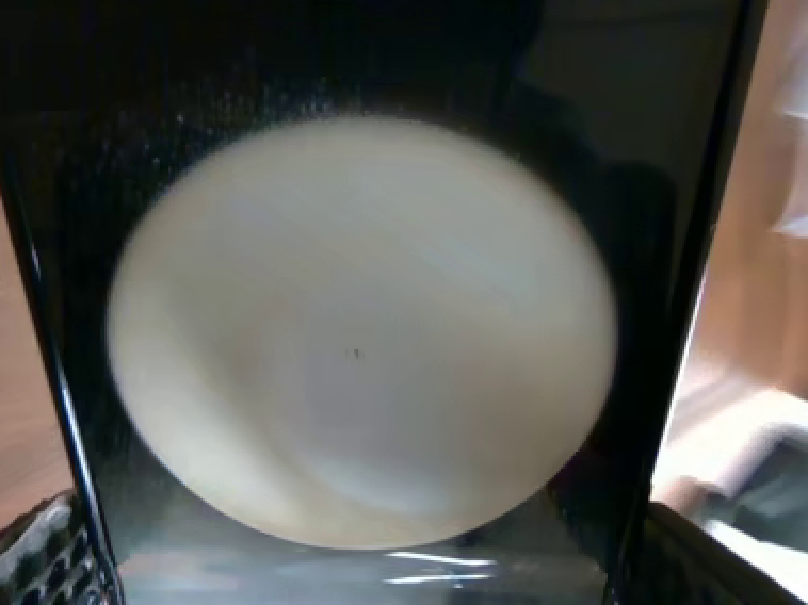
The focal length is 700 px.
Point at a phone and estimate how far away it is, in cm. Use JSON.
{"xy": [175, 26], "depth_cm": 6.3}
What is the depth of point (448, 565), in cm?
9.2
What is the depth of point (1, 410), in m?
0.13
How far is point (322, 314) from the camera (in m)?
0.07
